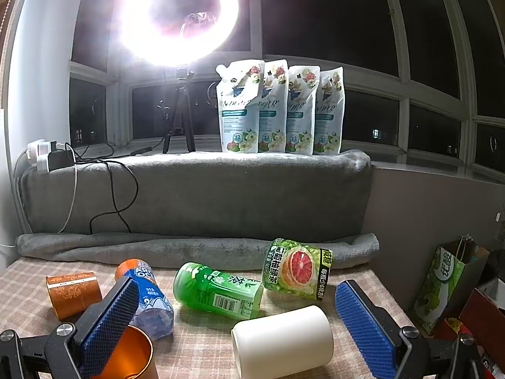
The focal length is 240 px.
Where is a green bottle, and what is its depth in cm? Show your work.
Position in the image: (203, 288)
Edge pixels: (212, 312), (223, 272)
Apparent span = sqrt((223 - 212)^2 + (312 - 272)^2) = 41 px
Actual span: about 5.6 cm
Depth = focal length * actual span / apparent span = 240 * 5.6 / 41 = 32.8 cm
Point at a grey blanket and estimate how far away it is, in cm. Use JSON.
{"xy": [162, 251], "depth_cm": 42.2}
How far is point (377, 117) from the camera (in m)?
1.102
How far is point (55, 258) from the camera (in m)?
0.416
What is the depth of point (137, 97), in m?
1.082
